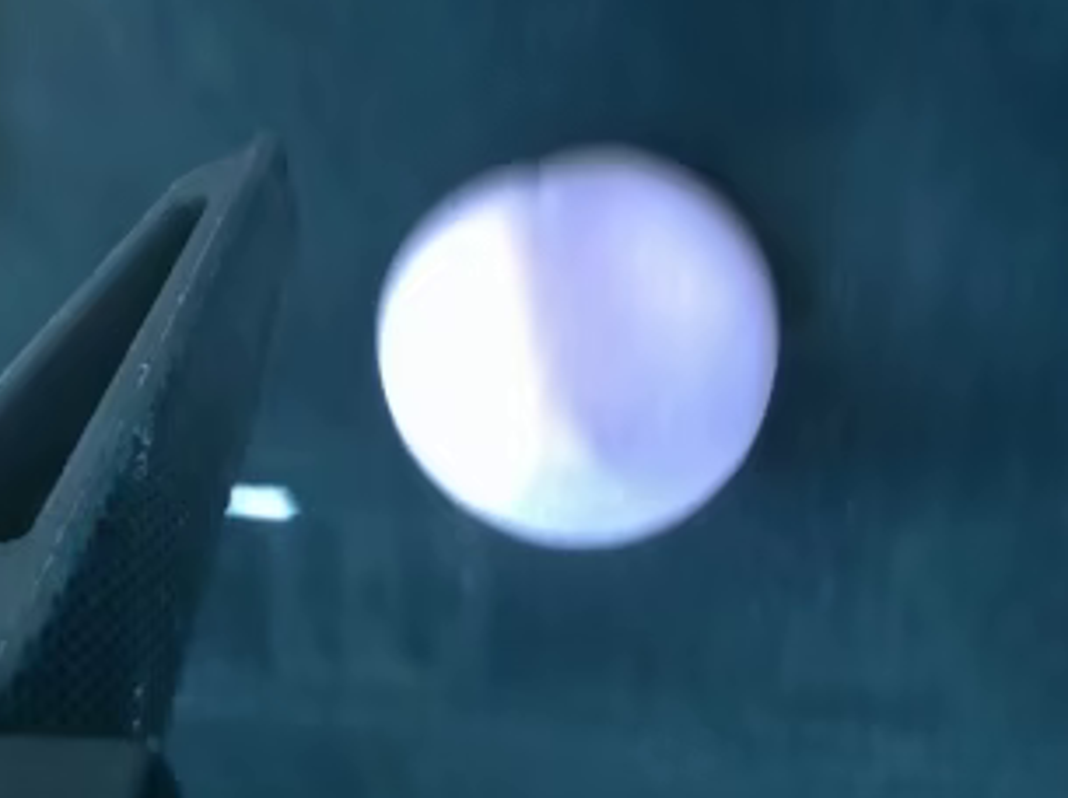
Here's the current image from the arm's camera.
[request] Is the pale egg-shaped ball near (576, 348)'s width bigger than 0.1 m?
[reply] Nope
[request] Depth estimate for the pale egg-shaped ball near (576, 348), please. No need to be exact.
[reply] 18 cm from the camera.
